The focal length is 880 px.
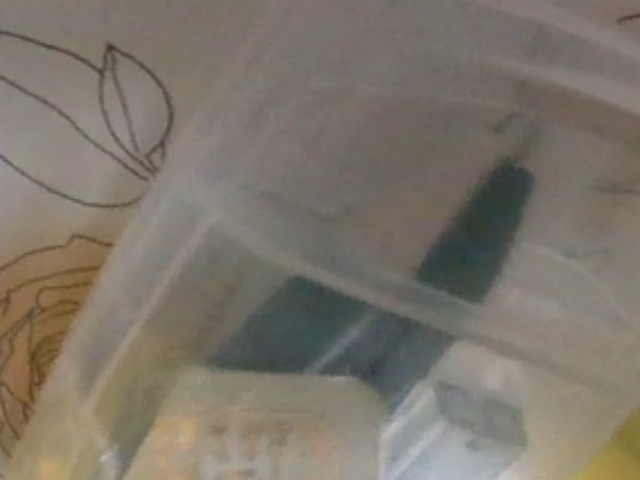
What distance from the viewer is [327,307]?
0.255 feet

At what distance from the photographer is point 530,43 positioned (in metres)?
0.07

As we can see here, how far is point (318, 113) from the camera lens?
0.240ft

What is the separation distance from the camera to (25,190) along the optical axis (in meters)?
0.08

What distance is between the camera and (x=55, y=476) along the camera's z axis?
8.8 cm

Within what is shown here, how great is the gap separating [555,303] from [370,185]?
2.1 centimetres

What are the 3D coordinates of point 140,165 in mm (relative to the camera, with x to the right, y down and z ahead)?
(-17, -7, 81)

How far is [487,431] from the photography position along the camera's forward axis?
0.282 feet

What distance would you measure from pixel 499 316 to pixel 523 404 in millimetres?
10

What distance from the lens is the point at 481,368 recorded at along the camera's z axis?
0.08 meters

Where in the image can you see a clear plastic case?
(409, 267)

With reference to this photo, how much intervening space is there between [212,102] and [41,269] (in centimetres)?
2.6

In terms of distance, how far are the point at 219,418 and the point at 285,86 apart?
30 millimetres

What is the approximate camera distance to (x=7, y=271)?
0.09m

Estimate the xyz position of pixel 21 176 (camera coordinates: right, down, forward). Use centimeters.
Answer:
(-2.8, -0.6, 8.1)
